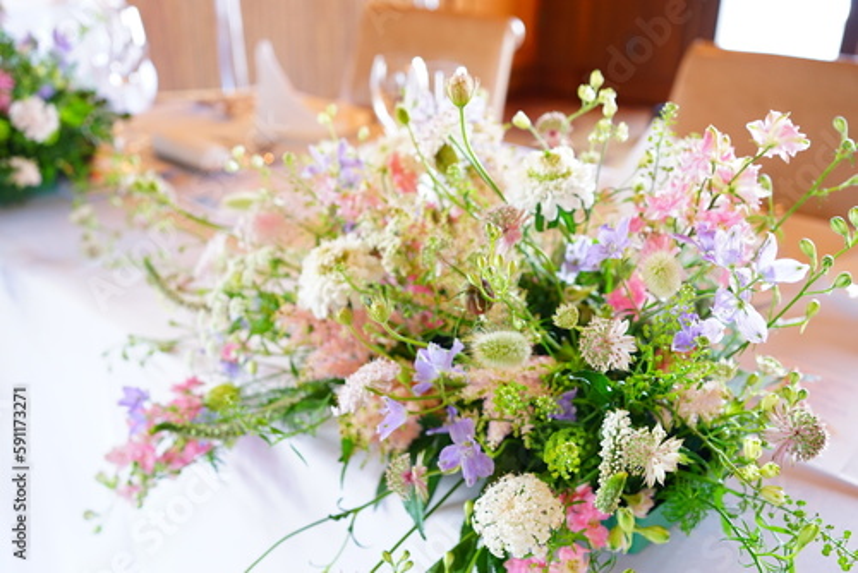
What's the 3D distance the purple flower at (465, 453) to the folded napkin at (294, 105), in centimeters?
102.2 centimeters.

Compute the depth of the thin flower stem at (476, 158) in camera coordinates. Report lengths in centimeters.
94.8 centimeters.

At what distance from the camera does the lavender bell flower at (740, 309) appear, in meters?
0.857 meters.

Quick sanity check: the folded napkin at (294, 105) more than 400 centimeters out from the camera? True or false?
False.

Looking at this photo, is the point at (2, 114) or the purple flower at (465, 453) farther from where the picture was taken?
The point at (2, 114).

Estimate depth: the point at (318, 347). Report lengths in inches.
42.7 inches.

